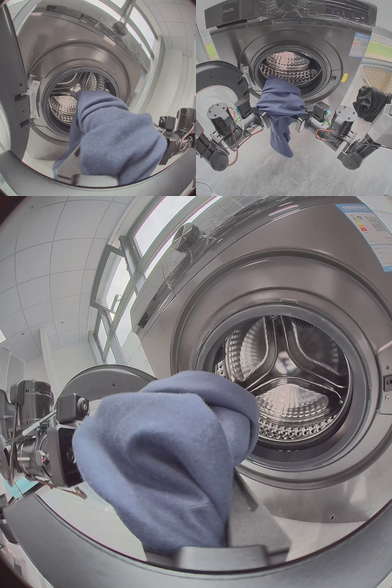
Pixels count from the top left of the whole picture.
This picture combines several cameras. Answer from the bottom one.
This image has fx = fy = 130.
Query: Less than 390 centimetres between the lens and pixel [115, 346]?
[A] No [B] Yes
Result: [B] Yes
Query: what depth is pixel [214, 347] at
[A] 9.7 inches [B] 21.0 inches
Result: [A] 9.7 inches
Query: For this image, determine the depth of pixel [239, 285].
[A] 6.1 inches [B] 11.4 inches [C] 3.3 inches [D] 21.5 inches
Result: [A] 6.1 inches
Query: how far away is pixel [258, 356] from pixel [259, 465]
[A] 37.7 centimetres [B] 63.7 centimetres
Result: [A] 37.7 centimetres
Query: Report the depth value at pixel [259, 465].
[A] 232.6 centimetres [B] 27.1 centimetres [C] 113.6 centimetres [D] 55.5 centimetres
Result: [B] 27.1 centimetres
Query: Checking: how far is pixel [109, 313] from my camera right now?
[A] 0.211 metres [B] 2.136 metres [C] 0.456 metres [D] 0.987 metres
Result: [B] 2.136 metres
